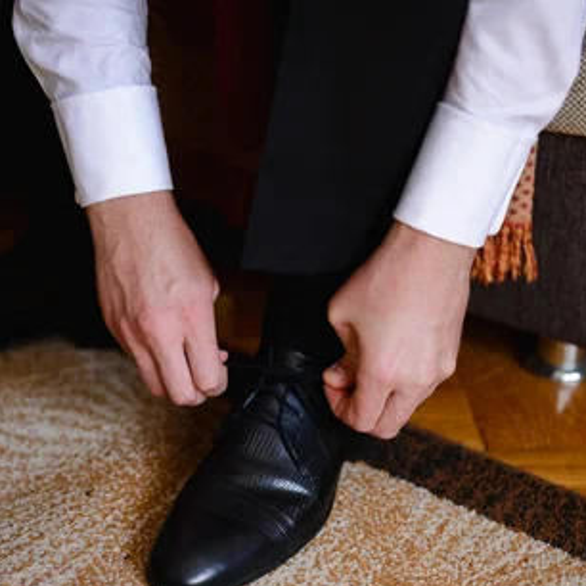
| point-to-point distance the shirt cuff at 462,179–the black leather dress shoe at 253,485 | 25.5cm |
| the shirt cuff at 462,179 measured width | 7.4cm |
